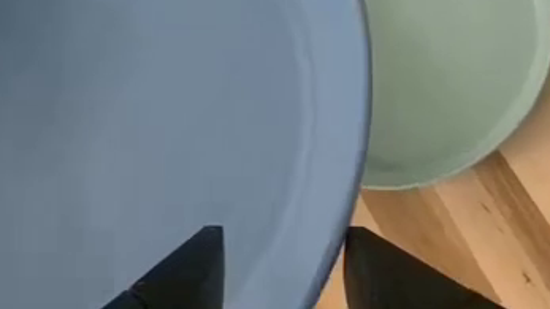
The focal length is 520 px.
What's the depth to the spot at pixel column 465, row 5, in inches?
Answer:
12.6 inches
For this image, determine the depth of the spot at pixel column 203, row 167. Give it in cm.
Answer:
15.0 centimetres
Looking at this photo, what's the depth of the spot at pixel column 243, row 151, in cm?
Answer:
14.3 centimetres
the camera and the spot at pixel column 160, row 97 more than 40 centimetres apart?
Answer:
no
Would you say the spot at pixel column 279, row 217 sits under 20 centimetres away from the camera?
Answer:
yes
